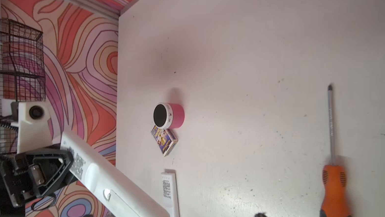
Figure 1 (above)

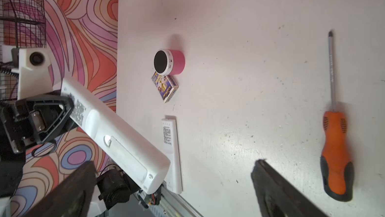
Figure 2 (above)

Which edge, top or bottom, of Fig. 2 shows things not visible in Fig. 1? bottom
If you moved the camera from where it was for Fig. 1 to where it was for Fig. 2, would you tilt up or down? down
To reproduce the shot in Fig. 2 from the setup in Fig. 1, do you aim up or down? down
